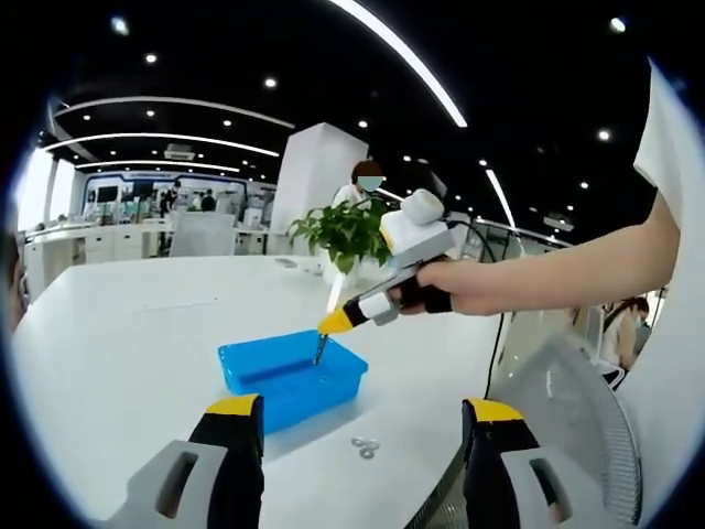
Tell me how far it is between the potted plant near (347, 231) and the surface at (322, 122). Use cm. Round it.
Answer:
316
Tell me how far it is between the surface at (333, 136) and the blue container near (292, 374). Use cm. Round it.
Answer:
354
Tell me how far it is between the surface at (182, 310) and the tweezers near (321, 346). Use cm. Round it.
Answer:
38
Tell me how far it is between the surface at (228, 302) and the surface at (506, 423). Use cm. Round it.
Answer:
59
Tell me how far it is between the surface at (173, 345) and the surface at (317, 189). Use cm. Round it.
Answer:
317
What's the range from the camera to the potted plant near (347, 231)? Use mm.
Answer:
709
